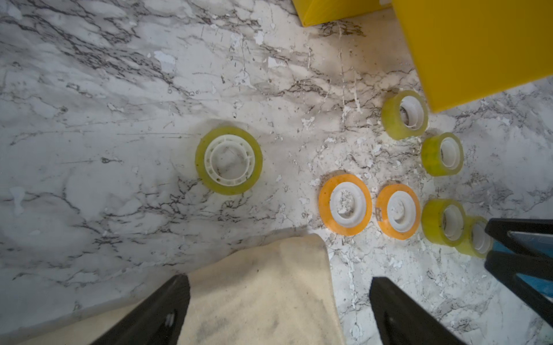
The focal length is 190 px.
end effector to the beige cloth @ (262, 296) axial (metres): 0.032
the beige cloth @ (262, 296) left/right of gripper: left
